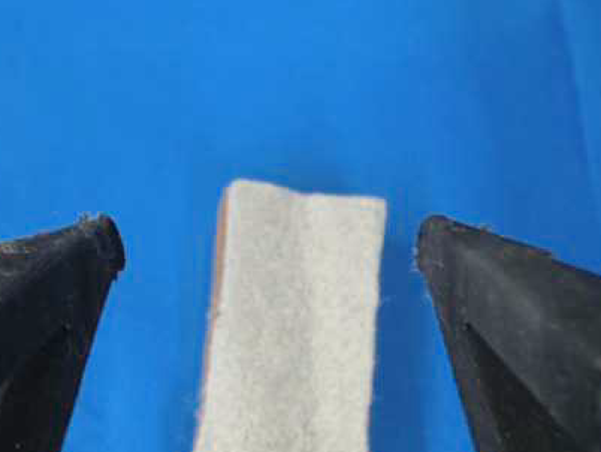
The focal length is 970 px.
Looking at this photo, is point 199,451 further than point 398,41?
No

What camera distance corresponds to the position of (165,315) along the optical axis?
0.335 meters

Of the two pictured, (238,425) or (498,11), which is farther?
(498,11)

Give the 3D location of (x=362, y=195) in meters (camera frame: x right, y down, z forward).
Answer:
(0.023, -0.011, 0.360)

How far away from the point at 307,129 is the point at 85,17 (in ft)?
0.320

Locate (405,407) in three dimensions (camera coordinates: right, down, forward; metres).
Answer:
(0.036, 0.062, 0.332)

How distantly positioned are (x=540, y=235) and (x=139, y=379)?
0.155 m

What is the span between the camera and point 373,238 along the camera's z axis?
33.3 cm

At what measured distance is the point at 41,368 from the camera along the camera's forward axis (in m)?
0.125

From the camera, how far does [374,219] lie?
1.100 ft

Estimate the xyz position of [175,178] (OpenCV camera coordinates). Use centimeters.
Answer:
(-4.6, -1.7, 35.4)

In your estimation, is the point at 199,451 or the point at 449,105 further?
the point at 449,105

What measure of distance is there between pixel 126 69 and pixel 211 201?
0.064 metres

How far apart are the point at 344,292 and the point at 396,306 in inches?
1.10

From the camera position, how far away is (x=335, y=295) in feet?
1.065

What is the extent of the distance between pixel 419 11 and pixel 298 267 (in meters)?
0.131

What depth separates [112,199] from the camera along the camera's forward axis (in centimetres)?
34.8

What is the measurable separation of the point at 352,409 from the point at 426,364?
4.0 cm

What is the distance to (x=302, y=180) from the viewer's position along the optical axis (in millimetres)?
360

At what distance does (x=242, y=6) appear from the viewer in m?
0.386

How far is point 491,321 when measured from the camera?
0.379ft
